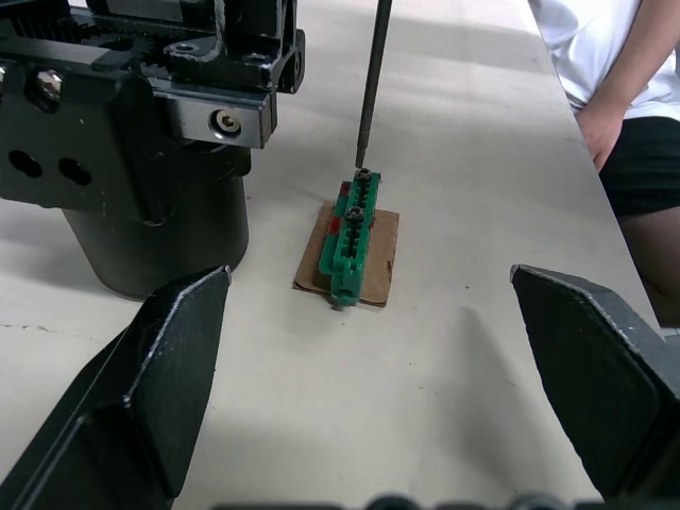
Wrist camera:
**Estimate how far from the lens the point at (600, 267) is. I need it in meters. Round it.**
Close to 0.14 metres.

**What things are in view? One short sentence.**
A green part on brown cardboard, a thin dark rod, black machinery and a person beside a pale table are in view.

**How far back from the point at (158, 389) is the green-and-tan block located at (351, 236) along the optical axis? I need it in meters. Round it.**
By about 0.06 metres.

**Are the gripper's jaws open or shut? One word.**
Open

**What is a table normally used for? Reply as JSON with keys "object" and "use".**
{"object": "table", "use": "holding things at a convenient height"}

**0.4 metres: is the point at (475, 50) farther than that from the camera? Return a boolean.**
false

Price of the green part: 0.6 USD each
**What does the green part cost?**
0.6 USD each

